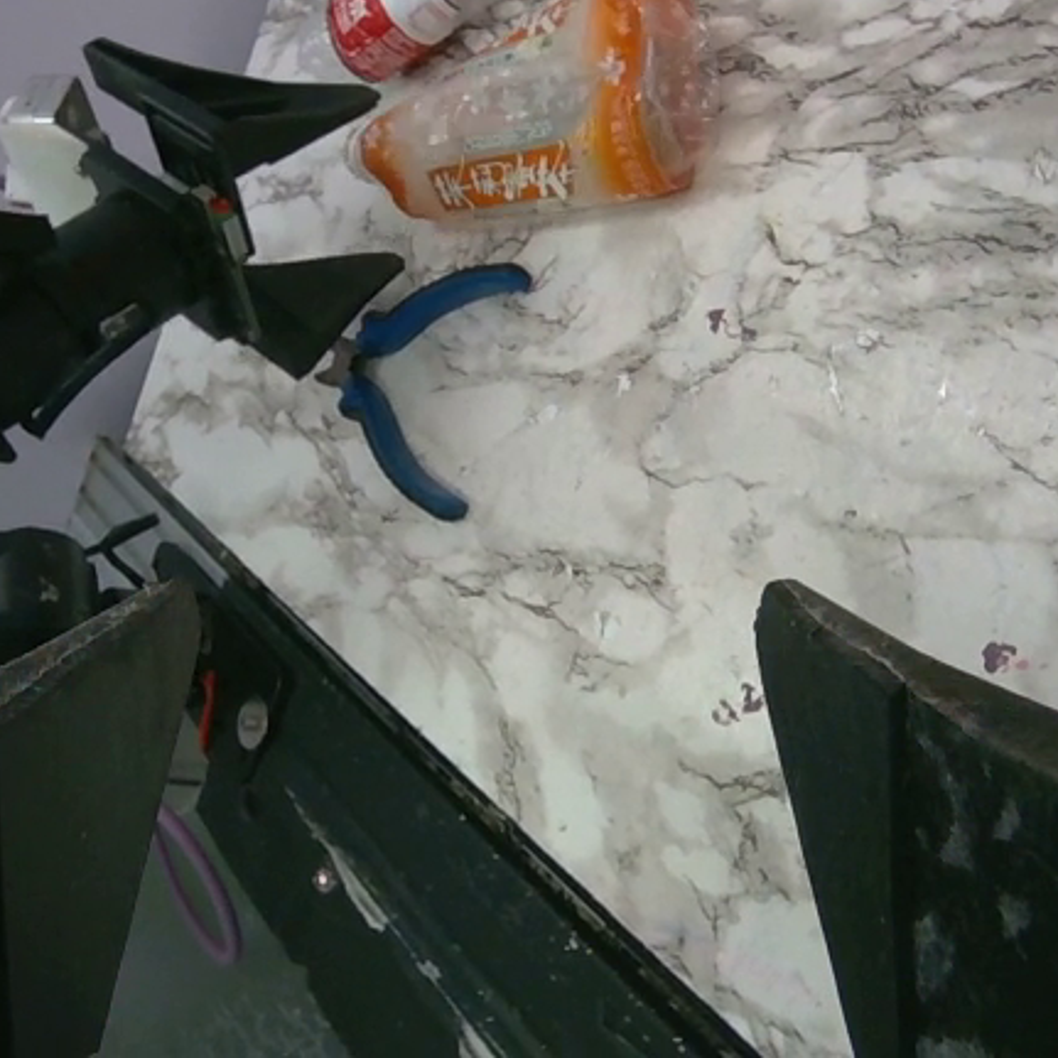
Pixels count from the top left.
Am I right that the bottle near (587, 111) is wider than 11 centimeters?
No
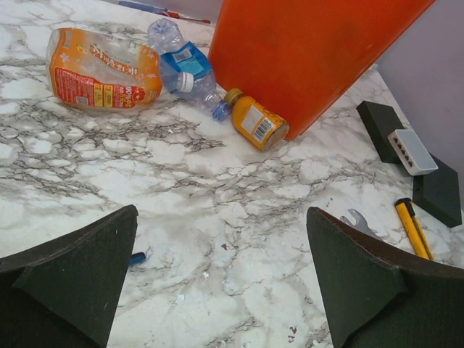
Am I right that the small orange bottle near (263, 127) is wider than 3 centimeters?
Yes
